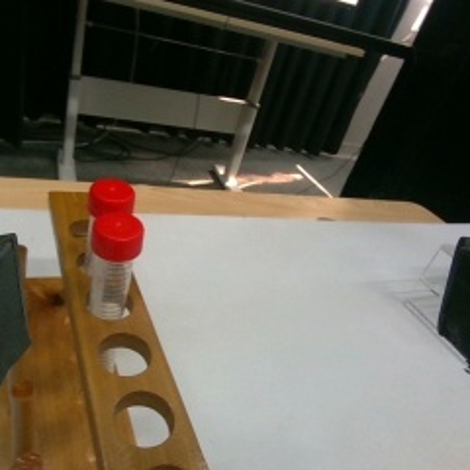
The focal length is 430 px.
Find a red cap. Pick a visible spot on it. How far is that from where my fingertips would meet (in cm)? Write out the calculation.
Where the fingertips would meet: at (228, 263), depth ≈ 11.4 cm
Red cap: at (118, 232), depth ≈ 16.8 cm
Ahead = object depth - fingertip depth = 16.8 - 11.4 = 5.4 cm
Right of the fingertips ≈ -3.9 cm
Down from the fingertips ≈ -0.9 cm
Distance = √(ahead² + right² + down²) = √(5.4² + (-3.9)² + (-0.9)²) = 6.7 cm
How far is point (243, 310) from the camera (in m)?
0.352
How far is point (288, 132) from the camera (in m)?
2.519
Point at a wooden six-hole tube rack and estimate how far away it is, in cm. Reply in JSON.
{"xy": [65, 400], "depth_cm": 22.9}
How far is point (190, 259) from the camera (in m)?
0.394
